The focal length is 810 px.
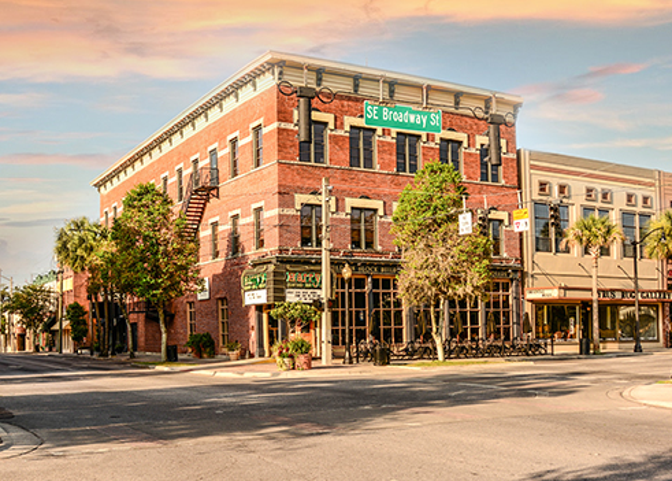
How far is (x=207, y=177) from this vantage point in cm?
4883

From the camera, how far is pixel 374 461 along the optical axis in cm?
1095

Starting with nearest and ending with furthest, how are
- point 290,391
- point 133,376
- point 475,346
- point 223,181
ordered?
point 290,391 < point 133,376 < point 475,346 < point 223,181

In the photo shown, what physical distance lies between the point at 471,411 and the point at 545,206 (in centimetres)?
3650

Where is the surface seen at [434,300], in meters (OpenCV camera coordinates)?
(4.71, 2.87, 38.48)

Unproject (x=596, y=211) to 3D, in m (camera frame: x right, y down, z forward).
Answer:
(17.25, -1.91, 53.10)

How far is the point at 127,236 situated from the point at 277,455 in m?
33.7

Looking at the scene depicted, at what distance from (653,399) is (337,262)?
988 inches

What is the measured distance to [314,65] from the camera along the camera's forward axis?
42.0 m

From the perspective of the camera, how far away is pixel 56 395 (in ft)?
75.7

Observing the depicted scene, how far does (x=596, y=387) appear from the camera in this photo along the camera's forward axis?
2288cm

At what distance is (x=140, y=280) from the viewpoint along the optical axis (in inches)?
1684

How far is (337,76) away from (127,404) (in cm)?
2768

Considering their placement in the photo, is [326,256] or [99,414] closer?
[99,414]

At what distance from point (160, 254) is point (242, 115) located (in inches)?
350

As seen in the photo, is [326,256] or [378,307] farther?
[378,307]

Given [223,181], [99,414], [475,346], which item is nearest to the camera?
[99,414]

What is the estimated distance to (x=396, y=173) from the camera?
148 ft

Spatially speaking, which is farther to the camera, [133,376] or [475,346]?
[475,346]

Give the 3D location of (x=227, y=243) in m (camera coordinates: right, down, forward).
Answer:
(-6.22, 0.15, 46.50)

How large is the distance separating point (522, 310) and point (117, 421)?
36735 mm

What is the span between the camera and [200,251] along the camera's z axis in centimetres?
5055

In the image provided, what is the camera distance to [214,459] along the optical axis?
37.2ft
